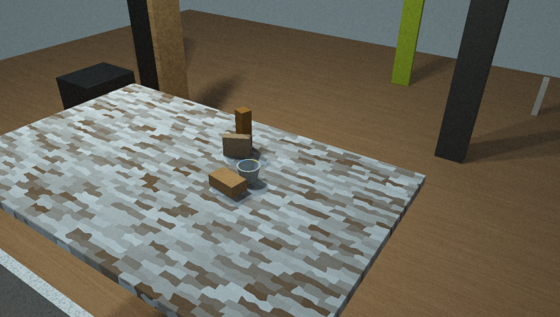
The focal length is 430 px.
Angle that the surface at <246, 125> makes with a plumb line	0°
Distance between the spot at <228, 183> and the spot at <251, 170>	109 mm
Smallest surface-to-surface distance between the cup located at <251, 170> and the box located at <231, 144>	85 mm
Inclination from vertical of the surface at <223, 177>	90°
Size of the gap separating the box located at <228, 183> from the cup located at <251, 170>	10 mm
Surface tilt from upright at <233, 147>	0°
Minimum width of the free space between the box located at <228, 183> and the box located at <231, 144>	112 mm
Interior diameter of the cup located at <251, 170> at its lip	57 mm
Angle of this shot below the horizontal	32°
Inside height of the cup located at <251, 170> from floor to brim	41 mm
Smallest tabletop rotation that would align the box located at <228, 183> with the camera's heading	48°
